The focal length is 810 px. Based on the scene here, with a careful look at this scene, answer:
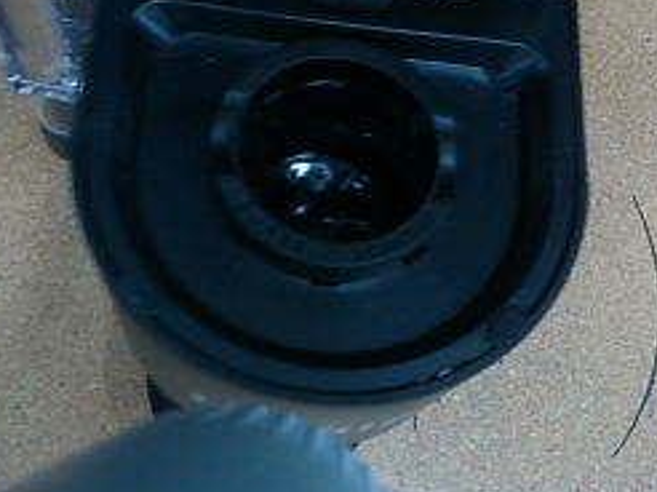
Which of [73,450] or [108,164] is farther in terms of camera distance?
[73,450]

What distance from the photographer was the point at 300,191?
23.0cm

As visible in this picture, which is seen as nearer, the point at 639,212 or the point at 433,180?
the point at 433,180

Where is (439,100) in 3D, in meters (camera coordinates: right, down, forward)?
(0.027, -0.035, 0.198)

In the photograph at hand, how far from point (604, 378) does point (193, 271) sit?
346 mm

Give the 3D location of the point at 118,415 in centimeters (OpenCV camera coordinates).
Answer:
(-10.8, 8.8, 42.4)

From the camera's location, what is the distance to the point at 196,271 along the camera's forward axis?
18.2 centimetres

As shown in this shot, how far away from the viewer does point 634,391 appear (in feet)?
1.525

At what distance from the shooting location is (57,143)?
453 mm

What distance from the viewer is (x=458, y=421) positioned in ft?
1.463

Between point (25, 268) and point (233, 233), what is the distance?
29.5 centimetres

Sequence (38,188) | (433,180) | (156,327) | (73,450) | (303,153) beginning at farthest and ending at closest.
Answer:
(38,188) → (73,450) → (303,153) → (433,180) → (156,327)

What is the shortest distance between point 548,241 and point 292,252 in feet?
0.195

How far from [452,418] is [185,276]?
29.6cm

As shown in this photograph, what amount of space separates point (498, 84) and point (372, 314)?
0.234 ft

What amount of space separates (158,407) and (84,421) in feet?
0.131

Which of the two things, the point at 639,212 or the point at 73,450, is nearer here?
the point at 73,450

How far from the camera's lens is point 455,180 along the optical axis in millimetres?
196

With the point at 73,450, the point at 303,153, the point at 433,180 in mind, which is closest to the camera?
the point at 433,180

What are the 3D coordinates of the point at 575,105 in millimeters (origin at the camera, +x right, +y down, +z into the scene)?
(60, -34, 202)

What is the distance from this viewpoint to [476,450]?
44.1cm

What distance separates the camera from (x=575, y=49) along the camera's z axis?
0.680 feet

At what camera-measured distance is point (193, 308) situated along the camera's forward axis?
0.573 ft
